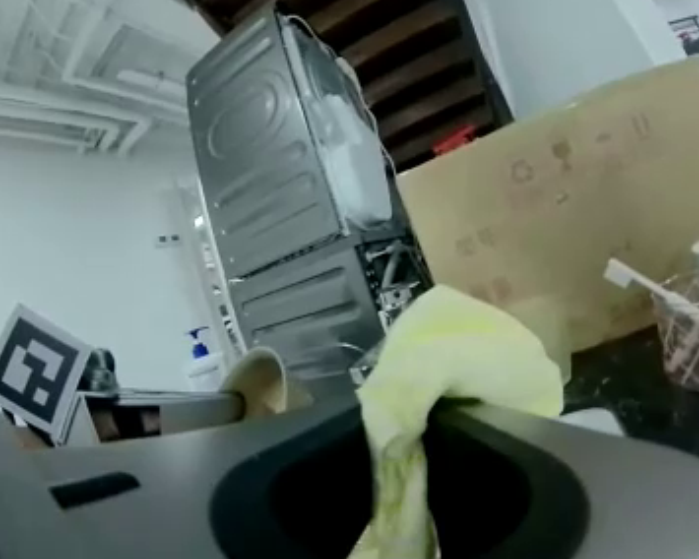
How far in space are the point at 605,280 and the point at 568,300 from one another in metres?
0.059

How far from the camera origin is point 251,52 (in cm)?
78.1

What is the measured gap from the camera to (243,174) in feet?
2.824

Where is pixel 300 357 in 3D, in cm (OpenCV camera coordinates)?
(-14.8, 23.1, 88.9)

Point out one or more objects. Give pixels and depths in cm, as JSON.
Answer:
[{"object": "cloth", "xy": [442, 378], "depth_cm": 9.4}]

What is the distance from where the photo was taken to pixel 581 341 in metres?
0.337

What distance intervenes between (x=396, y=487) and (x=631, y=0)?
874 millimetres

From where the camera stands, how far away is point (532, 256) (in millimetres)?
344

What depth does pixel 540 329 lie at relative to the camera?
280mm

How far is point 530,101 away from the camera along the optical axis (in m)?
1.202

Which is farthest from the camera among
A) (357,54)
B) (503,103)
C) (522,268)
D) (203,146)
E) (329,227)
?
(503,103)

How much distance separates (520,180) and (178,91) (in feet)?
7.430

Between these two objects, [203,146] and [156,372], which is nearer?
[203,146]

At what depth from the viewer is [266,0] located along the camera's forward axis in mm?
1192

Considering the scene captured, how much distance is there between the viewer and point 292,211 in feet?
2.627

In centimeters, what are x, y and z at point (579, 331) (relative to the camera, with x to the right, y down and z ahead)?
(31.4, 8.2, 33.6)

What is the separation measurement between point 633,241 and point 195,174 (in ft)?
10.055

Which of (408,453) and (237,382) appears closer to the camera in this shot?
(408,453)
